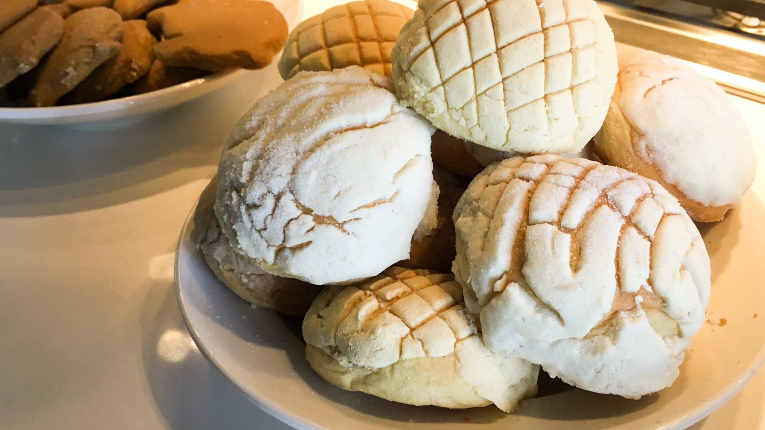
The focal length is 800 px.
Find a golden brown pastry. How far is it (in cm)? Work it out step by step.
Location: (218, 34)
Opposite edges: (153, 32), (286, 32)
Size in pixels = 286 − 153 = 133 px
Actual size ≈ 9.2 cm
Depth = focal length × actual size ÷ size in pixels = 800 × 9.2 ÷ 133 = 55.3 cm
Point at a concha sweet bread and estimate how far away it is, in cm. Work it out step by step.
Location: (581, 270)
Opposite edges: (466, 193), (689, 342)
Size in pixels = √((689 − 466)² + (342 − 193)²) = 268 px
Actual size ≈ 11.3 cm
Depth = focal length × actual size ÷ size in pixels = 800 × 11.3 ÷ 268 = 33.7 cm
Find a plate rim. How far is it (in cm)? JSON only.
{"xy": [673, 424], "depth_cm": 32.1}
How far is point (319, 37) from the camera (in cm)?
46.9
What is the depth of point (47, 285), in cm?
46.5
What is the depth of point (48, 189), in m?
0.537
